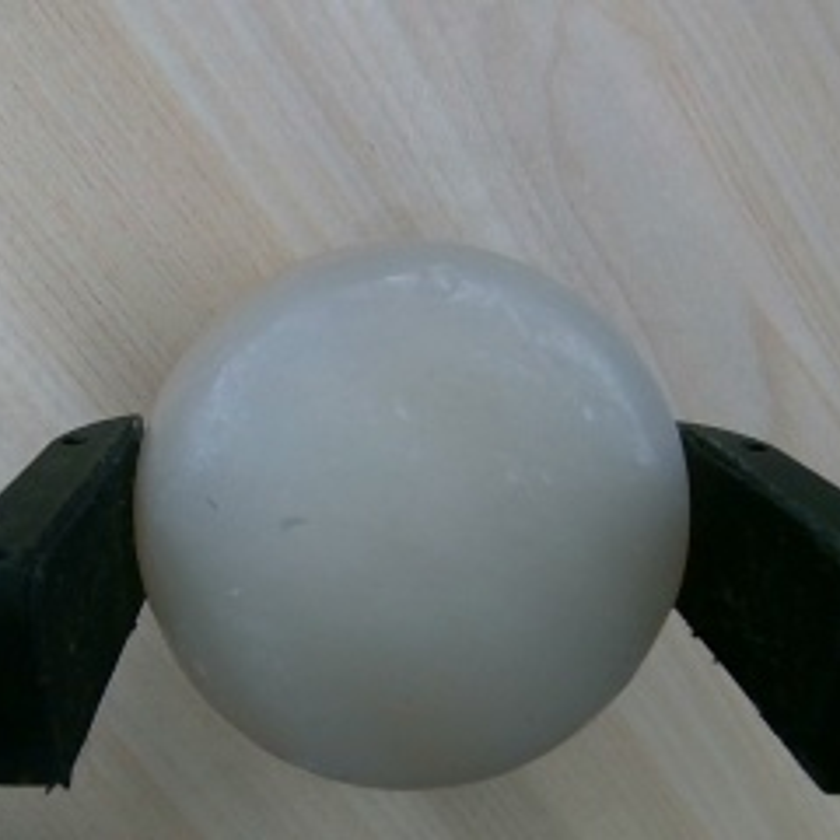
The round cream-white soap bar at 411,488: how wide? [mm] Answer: Approximately 57 millimetres.
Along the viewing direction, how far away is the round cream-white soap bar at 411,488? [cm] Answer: I'd estimate 7.5 centimetres.
